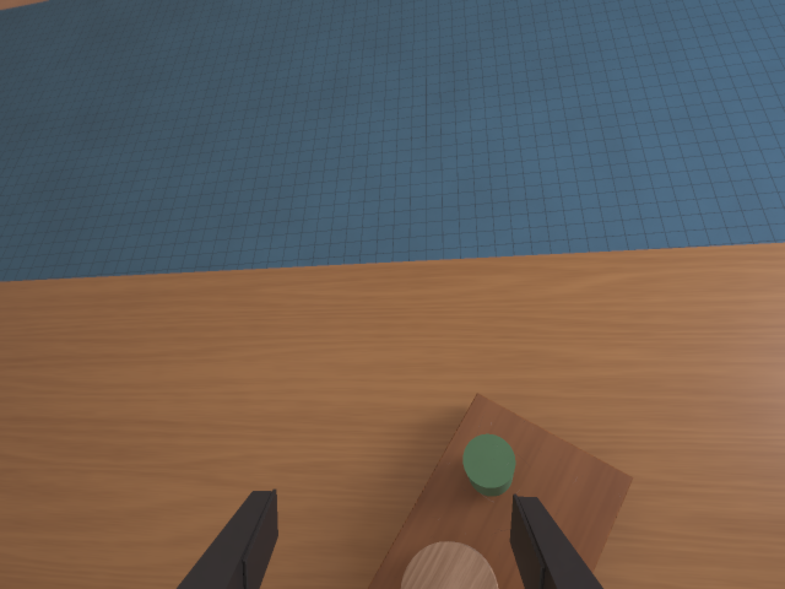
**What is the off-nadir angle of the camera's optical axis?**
29°

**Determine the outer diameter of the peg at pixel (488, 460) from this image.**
1.8 centimeters

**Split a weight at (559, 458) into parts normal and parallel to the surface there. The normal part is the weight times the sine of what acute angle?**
90°

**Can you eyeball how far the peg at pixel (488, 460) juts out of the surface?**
3.3 centimeters

